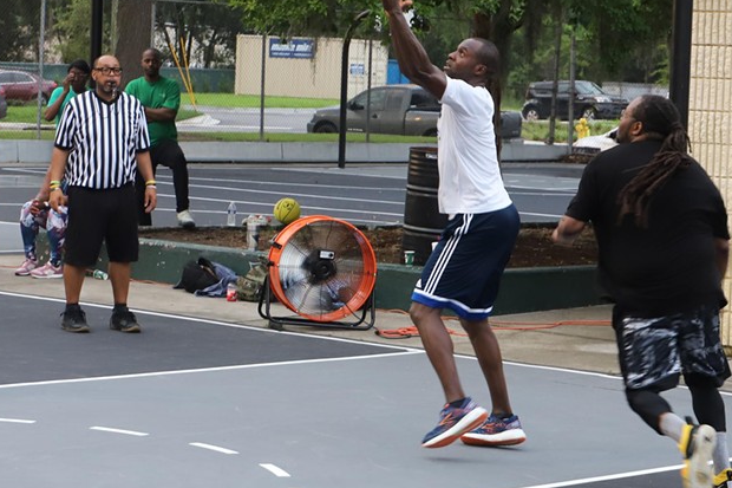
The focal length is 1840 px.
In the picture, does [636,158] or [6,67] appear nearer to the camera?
[636,158]

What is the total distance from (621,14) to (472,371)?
8.19m

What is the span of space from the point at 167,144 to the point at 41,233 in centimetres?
233

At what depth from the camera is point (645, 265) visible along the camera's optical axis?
8.69 meters

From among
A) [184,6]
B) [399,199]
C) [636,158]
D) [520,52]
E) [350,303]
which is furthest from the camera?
[520,52]

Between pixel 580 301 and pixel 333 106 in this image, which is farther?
pixel 333 106

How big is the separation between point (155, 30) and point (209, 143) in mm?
2573

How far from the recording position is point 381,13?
18945mm

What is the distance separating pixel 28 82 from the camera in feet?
152

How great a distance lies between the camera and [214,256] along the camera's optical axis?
1655 cm

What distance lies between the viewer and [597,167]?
874 cm

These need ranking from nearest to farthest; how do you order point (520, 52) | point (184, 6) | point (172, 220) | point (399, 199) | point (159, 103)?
point (159, 103)
point (172, 220)
point (399, 199)
point (184, 6)
point (520, 52)

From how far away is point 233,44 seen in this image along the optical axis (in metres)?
47.7

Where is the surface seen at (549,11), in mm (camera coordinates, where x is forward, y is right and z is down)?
(24597, 2450, -3105)

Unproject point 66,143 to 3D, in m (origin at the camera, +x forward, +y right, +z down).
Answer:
(13.67, -2.23, -0.75)

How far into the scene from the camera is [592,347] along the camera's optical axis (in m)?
13.9

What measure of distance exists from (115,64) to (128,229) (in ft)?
4.06

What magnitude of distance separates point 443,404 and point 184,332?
328cm

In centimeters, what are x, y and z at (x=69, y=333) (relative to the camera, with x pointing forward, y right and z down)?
(1356, -219, 66)

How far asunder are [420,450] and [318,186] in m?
20.8

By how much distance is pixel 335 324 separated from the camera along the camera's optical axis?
14.7 metres

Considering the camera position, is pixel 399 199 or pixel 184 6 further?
pixel 184 6

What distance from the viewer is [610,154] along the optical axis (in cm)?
881
